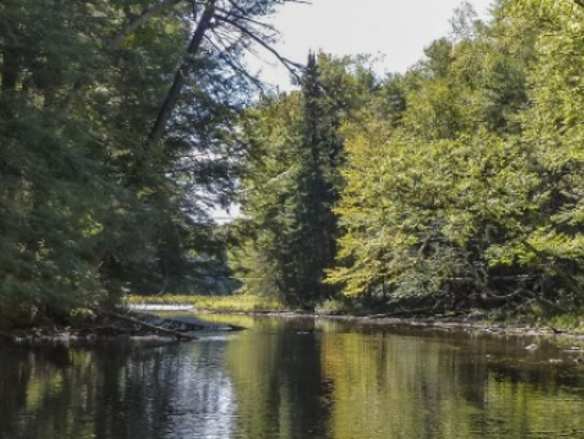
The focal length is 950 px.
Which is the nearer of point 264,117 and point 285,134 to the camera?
point 264,117

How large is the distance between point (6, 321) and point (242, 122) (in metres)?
8.31

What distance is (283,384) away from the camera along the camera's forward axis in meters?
17.6

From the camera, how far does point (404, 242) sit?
41.1 m

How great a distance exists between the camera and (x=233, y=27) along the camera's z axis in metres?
20.6

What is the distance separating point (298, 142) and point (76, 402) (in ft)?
141

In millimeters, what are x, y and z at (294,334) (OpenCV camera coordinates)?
(101, 3923, 32798)

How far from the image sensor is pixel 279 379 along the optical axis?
1823 centimetres

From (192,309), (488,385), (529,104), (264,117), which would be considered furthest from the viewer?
(192,309)

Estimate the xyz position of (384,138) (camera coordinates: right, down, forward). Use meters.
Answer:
(4.96, -4.33, 50.64)

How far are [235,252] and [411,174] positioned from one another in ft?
35.8

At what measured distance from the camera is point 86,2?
18.6 metres

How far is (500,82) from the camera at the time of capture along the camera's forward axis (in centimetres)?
4714

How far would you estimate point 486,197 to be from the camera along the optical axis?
36.3 meters

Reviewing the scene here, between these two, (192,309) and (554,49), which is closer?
(554,49)

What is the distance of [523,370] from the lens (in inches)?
786

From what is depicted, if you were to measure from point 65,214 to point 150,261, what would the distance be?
932 centimetres

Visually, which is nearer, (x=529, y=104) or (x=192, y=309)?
(x=529, y=104)

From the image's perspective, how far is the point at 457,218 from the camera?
37.2 metres

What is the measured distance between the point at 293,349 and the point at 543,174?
18285 millimetres

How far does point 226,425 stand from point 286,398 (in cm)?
291

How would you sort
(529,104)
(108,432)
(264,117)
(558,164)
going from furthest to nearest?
1. (529,104)
2. (558,164)
3. (264,117)
4. (108,432)

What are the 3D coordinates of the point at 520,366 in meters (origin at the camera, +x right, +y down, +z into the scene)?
(5.05, 3.23, 20.90)
